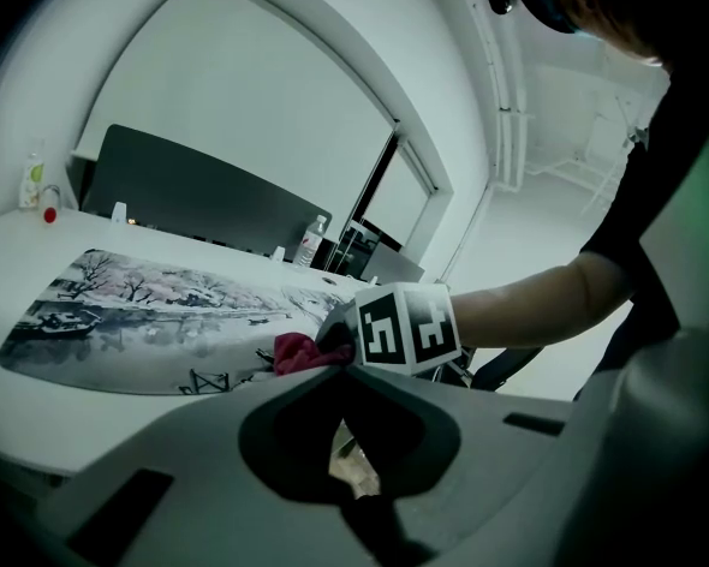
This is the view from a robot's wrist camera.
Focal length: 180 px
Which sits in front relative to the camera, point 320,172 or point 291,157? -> point 291,157
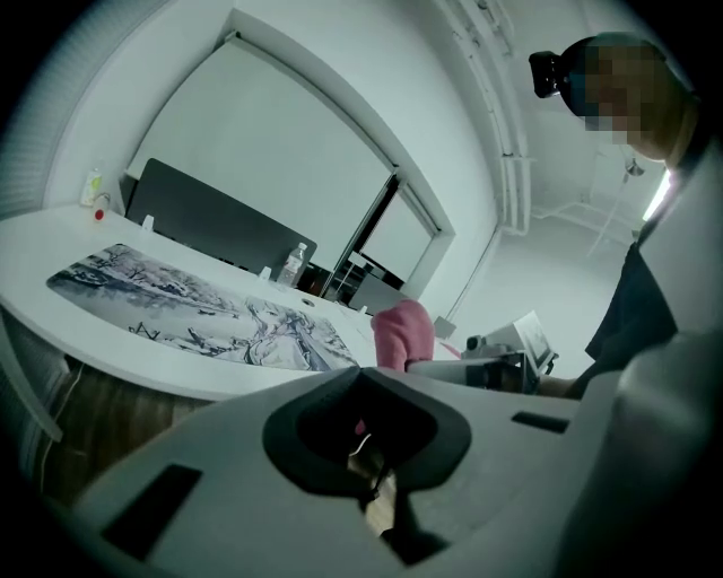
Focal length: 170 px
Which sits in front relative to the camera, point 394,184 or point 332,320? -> point 332,320
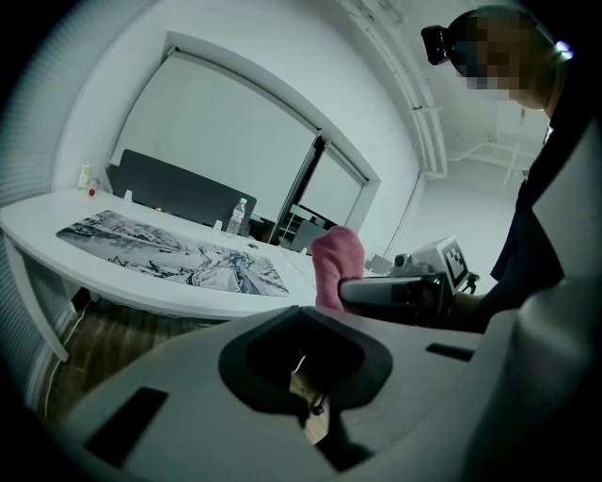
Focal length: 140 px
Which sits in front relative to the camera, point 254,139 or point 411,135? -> point 254,139
